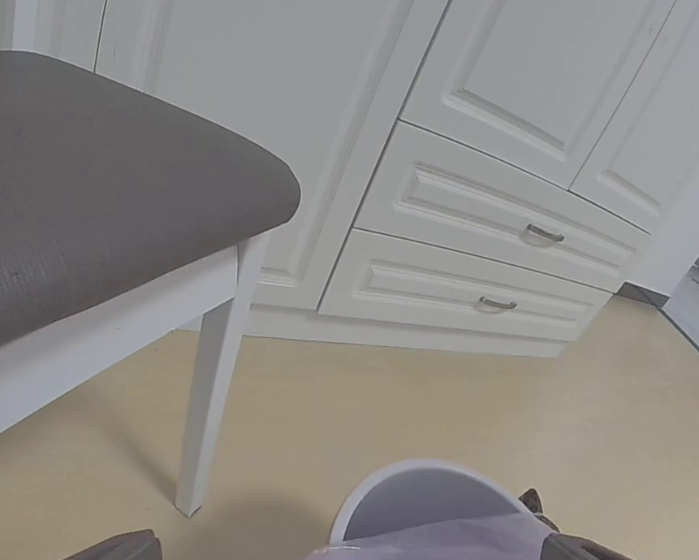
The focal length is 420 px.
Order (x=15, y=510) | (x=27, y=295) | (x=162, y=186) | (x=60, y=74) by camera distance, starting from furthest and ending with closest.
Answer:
(x=15, y=510) → (x=60, y=74) → (x=162, y=186) → (x=27, y=295)

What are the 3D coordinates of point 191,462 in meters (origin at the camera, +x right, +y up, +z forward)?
(-0.165, -0.186, 0.394)

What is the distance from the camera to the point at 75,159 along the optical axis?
17.5 centimetres

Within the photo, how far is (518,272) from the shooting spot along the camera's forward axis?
33.68 inches

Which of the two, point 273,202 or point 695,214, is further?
point 695,214

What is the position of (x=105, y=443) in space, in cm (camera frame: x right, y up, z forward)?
(-33.2, -21.2, 49.0)

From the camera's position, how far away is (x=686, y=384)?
144.0cm

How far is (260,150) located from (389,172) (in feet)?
1.30

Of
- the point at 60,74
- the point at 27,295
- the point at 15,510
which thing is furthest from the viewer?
the point at 15,510

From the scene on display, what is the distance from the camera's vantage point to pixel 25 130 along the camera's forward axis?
0.18 meters

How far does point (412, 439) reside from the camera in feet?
2.31

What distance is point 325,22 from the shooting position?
0.48 meters

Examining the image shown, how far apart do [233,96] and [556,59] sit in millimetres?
493

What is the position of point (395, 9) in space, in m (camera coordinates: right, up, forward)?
(0.058, 0.348, 0.496)

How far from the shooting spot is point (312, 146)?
58.2 centimetres

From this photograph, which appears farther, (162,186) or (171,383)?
(171,383)

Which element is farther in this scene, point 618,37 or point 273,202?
point 618,37

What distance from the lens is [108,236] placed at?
0.14 m

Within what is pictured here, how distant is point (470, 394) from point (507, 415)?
9.7 centimetres

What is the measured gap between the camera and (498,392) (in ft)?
2.99

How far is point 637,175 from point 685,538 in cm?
84.4

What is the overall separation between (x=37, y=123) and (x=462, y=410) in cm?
81.9

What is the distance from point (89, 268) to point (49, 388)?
7.6 centimetres
